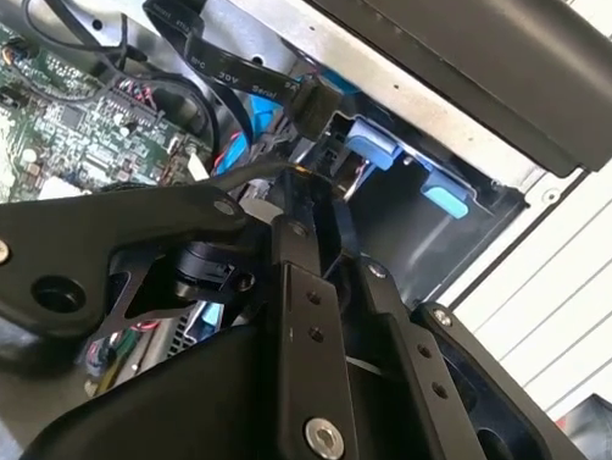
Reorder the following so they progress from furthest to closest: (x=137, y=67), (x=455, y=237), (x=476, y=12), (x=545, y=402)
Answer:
(x=545, y=402)
(x=137, y=67)
(x=455, y=237)
(x=476, y=12)

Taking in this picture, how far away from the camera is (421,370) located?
0.093 meters

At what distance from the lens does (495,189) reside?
164mm

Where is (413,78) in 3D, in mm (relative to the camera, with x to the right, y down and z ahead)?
(30, -42, 134)

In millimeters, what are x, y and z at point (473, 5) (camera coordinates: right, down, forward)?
(43, -58, 125)

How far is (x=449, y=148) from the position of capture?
144 mm

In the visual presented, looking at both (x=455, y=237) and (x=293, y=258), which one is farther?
(x=455, y=237)

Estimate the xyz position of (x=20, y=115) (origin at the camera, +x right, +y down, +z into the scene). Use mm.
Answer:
(-176, -70, 288)

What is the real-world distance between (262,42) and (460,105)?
0.092m

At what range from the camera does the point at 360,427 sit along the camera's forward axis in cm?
8.3

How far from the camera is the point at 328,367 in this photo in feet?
0.270

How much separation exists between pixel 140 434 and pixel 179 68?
257 millimetres

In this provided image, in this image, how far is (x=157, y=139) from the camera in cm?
29.5

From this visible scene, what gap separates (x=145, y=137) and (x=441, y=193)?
0.664 ft

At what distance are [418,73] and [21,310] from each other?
0.367 ft

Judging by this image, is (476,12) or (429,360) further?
(476,12)

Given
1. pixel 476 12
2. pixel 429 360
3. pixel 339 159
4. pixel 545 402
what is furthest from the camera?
pixel 545 402

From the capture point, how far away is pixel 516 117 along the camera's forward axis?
13.9 cm

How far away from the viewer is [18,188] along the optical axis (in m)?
0.311

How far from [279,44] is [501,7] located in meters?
0.093

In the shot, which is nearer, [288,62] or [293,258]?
[293,258]

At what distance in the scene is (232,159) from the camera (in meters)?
0.232

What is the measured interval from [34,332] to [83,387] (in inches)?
0.48
